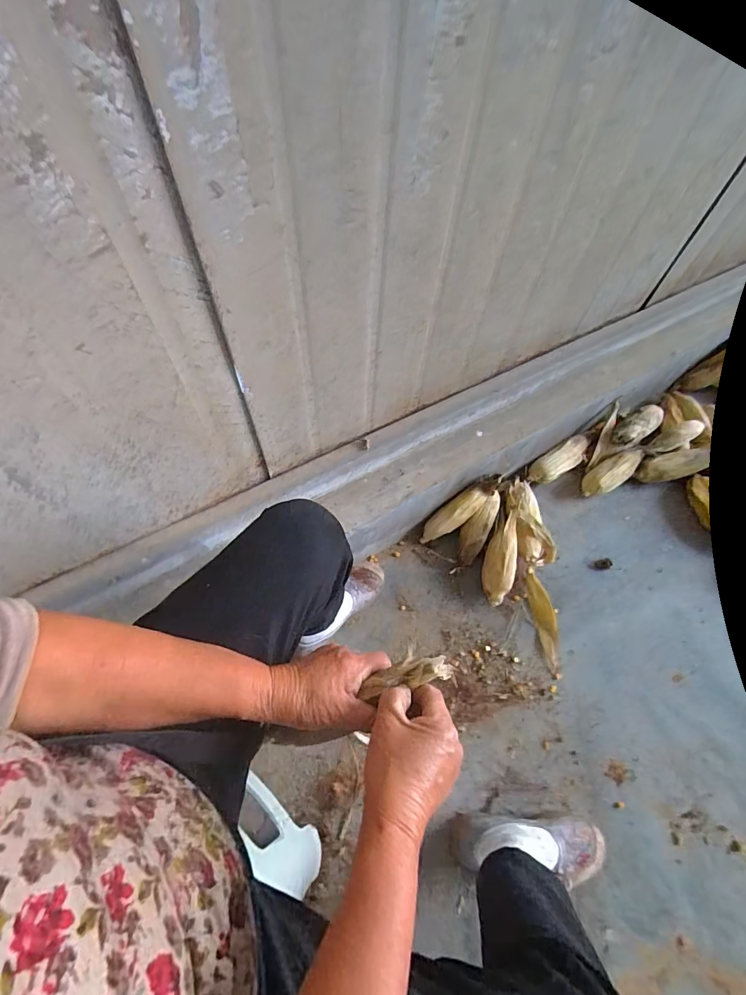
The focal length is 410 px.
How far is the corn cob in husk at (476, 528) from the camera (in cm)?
84.5
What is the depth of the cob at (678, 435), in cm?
89.5
